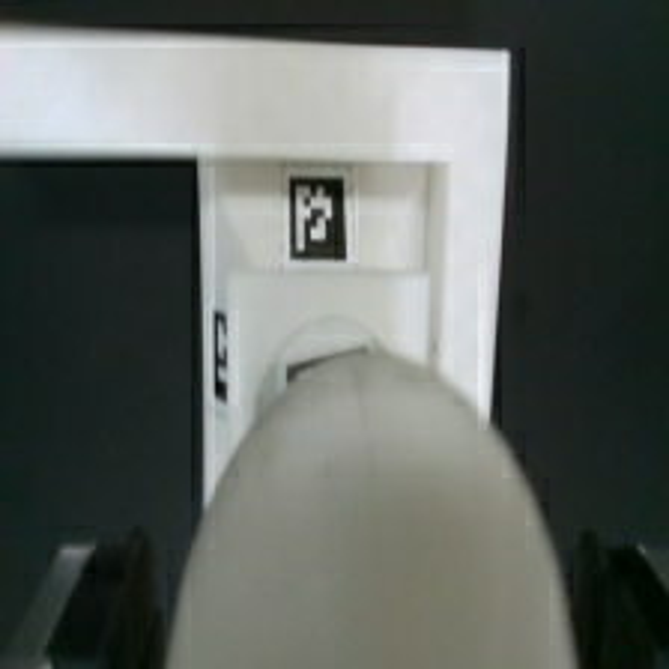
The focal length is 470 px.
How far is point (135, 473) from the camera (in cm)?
19.3
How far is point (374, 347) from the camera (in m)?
0.132
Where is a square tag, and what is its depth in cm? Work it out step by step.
Location: (318, 225)
Edge pixels: (285, 218), (350, 218)
Span in the image = 350 - 285 = 65 px
Actual span ~ 2.4 cm
Distance from the camera = focal length * actual span / span in the image = 470 * 2.4 / 65 = 17.4 cm
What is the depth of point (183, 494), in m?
0.196
